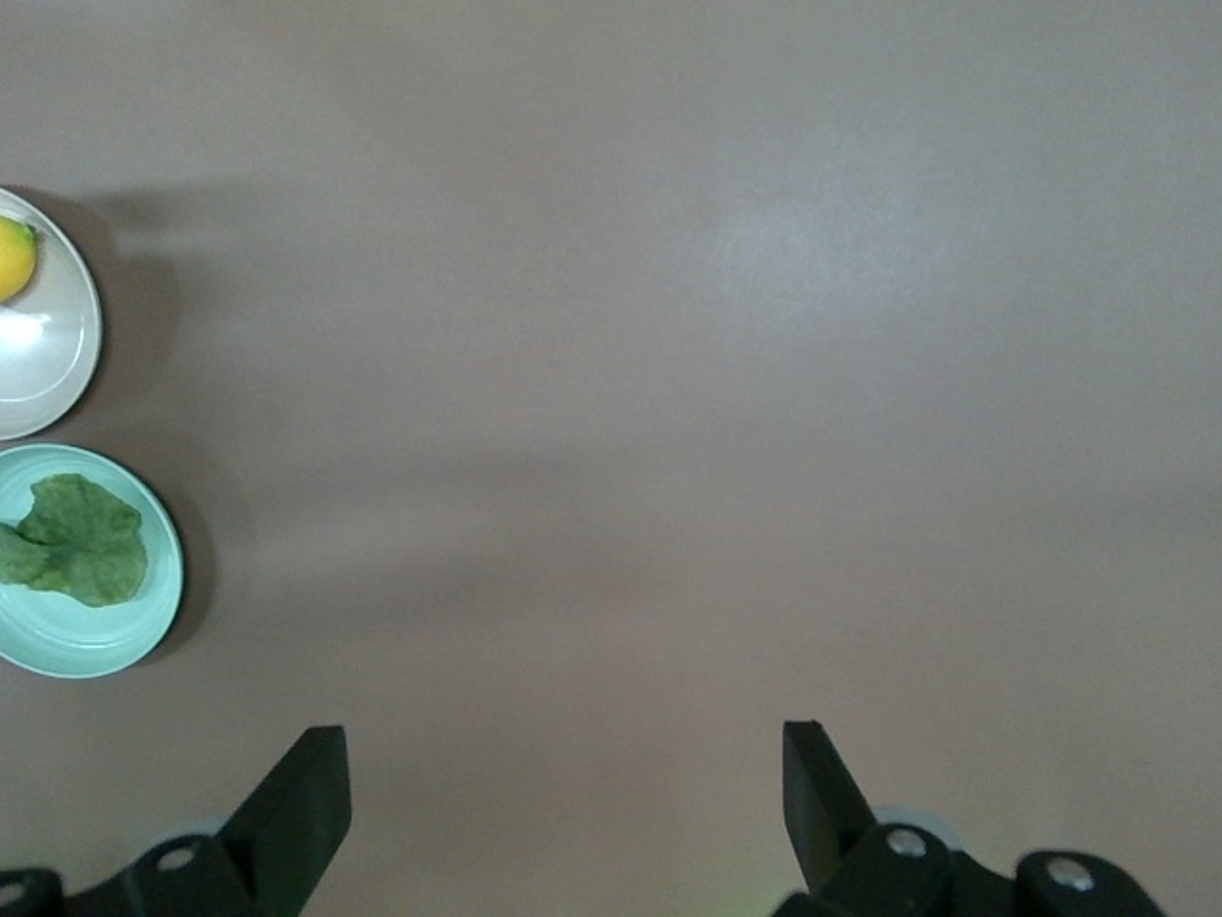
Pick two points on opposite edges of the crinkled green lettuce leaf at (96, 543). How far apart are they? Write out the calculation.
Physical size ~ 10.7 cm
Opposite edges: (19, 522), (146, 557)
Apparent size = sqrt((146 - 19)**2 + (557 - 522)**2) = 132 px
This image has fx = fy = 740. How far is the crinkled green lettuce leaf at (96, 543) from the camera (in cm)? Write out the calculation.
Distance = focal length * physical size / apparent size = 740 * 10.7 / 132 = 60.0 cm
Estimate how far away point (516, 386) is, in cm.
58.4
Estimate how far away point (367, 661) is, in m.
0.62
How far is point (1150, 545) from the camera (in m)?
0.59
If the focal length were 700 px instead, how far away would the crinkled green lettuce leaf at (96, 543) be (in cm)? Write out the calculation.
Distance = focal length * physical size / apparent size = 700 * 10.7 / 132 = 56.7 cm
